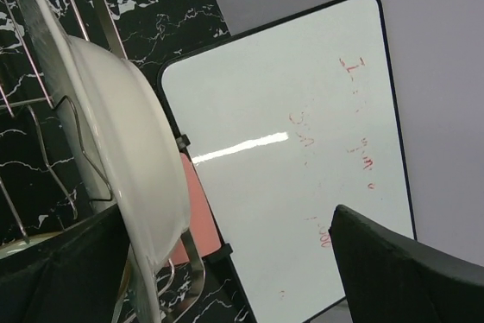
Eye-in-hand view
Moving straight along its axis, the tool tip reaches the level of the dish rack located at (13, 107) after 6 inches.
Horizontally, the plate located at (126, 132) is offset from the gripper to the left.
To line the gripper up with the dish rack, it needs to move 7 inches to the left.
